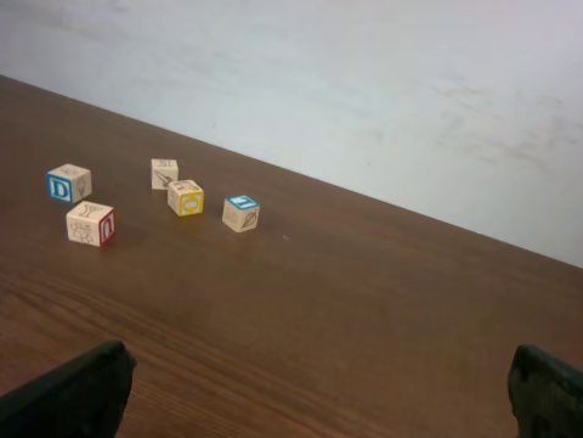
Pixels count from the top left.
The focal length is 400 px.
If you want to line up with the tan block @ [91, 219], is it a left or a right move?
The answer is left.
How deep is the tan block @ [91, 219] relative to the fingertips, in the gripper's pointing direction? Answer in cm.
That'd be 25.8cm.
